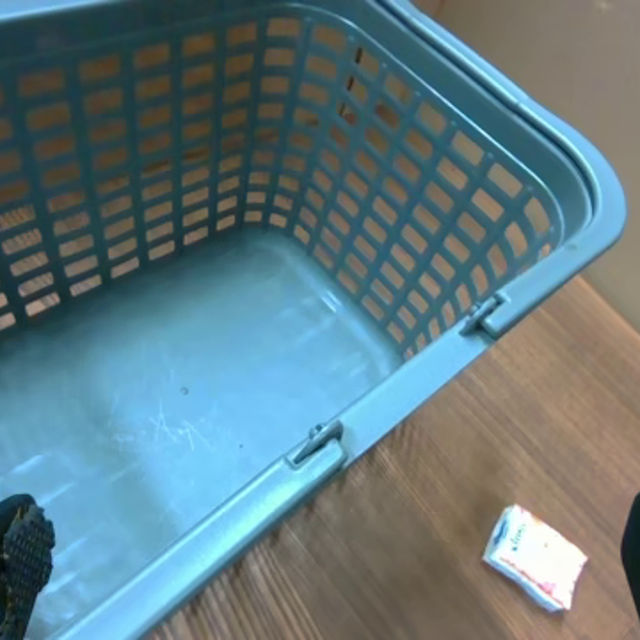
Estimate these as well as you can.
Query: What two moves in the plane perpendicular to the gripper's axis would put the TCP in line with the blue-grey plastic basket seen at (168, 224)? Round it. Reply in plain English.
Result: You'd move 6 inches to the left and 3 inches down.
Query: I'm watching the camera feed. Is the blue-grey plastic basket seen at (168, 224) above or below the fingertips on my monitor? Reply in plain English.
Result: The blue-grey plastic basket seen at (168, 224) appears above the fingertips in the picture.
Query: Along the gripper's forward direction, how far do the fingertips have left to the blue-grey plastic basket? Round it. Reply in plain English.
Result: Around 16 inches forward.
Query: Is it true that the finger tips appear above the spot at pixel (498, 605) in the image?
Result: Yes.
